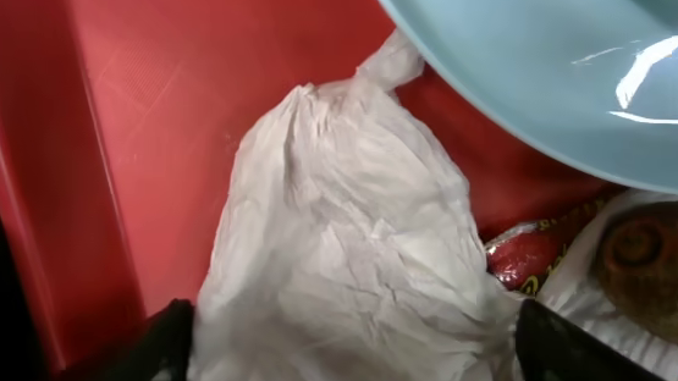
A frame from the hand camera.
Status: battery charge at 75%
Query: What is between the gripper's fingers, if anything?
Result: A crumpled white bag or wrapping
Query: How far off is point column 444, row 376 from whoever took this picture in mm?
Result: 86 millimeters
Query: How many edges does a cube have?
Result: 12 edges
Query: The spot near column 336, row 266 — depth in mm?
Result: 88 millimeters
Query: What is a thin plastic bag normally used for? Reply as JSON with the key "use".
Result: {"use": "holding or carrying things"}
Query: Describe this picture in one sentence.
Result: A crumpled white bag or wrapping sits between two dark gripper fingers over a red surface, with a smooth light blue object at the top right and a shiny red wrapper and a round brown item at the right.
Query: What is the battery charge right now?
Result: 75%
